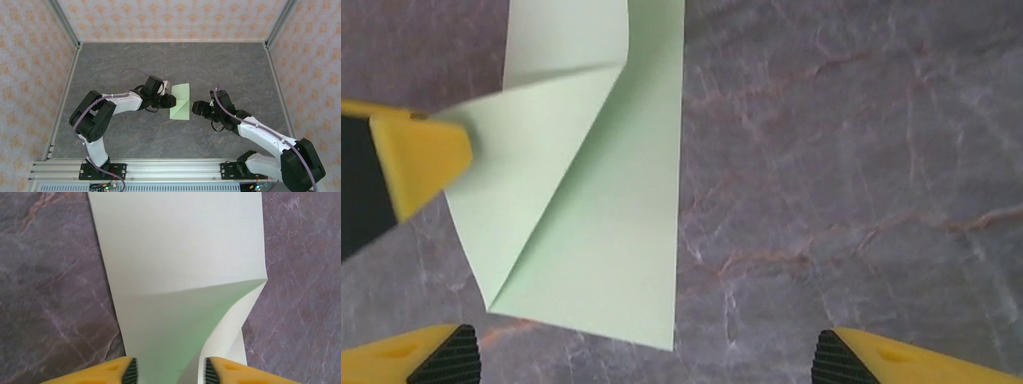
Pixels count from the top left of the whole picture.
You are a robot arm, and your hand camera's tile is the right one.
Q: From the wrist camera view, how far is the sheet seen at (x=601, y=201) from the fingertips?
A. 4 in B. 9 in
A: A. 4 in
